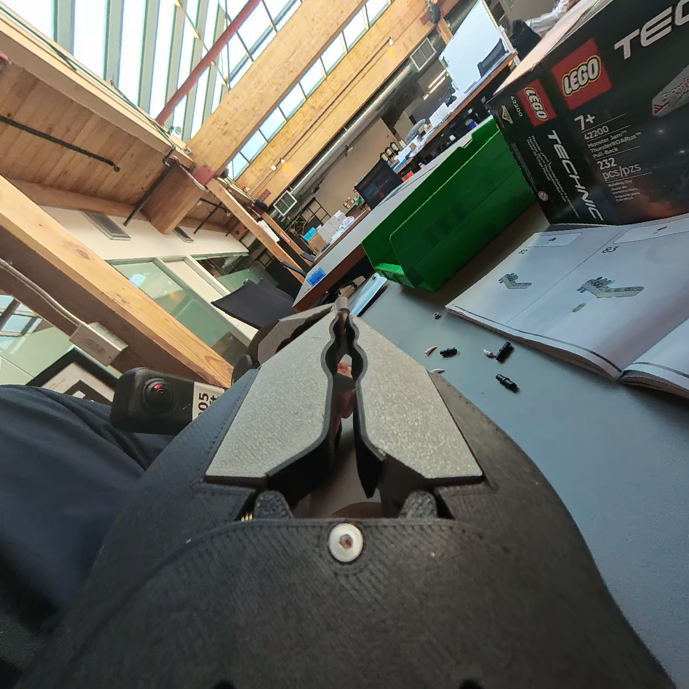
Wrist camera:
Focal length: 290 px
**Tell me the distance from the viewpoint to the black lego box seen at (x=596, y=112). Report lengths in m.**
0.187

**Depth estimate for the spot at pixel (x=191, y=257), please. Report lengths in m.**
4.970

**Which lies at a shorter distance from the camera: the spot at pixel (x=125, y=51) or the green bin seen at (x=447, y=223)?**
green bin seen at (x=447, y=223)

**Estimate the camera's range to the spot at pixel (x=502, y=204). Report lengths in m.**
0.376

